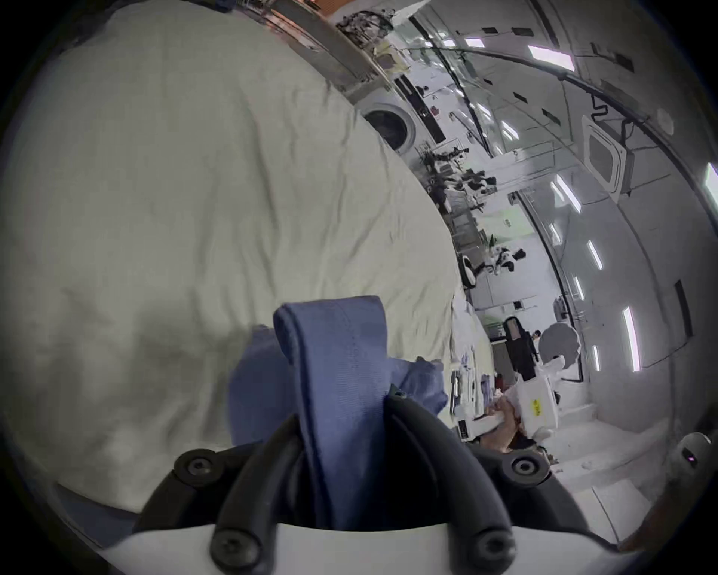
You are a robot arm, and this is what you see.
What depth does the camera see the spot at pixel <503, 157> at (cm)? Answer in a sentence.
In this image, the depth of the spot at pixel <503, 157> is roughly 491.6 cm.

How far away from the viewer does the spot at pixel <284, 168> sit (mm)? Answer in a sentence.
The spot at pixel <284, 168> appears at a camera distance of 285 mm.

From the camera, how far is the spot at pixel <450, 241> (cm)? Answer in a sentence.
The spot at pixel <450, 241> appears at a camera distance of 122.2 cm.

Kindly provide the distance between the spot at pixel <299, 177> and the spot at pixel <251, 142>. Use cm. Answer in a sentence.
Measured in 3D, the distance from the spot at pixel <299, 177> to the spot at pixel <251, 142> is 9.8 cm.

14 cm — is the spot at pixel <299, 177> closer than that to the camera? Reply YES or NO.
NO

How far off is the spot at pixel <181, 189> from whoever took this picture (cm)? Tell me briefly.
The spot at pixel <181, 189> sits 15.6 cm from the camera.

